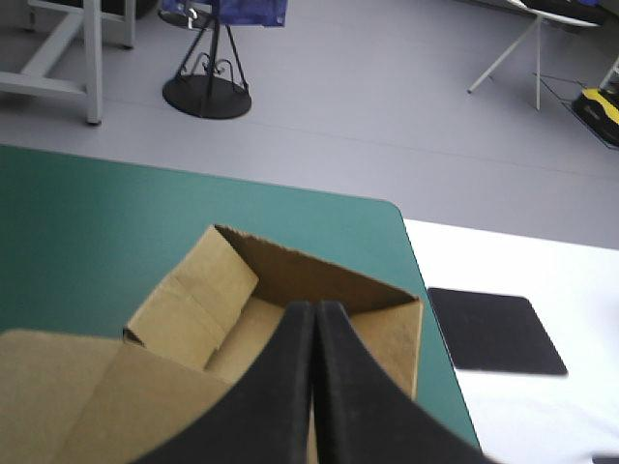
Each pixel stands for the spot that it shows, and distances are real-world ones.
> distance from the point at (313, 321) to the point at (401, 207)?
~7.4 ft
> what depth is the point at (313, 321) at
The point at (313, 321) sits about 0.3 ft away.
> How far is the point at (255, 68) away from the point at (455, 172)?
Best guess: 4.8 ft.
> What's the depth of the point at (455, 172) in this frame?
Its depth is about 8.7 ft.
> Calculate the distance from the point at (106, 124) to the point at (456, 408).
About 7.3 ft, straight-line.
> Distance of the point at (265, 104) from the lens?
About 9.3 ft from the camera.
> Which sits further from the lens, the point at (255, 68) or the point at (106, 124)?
The point at (255, 68) is more distant.
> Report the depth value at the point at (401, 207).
Depth: 7.6 ft.
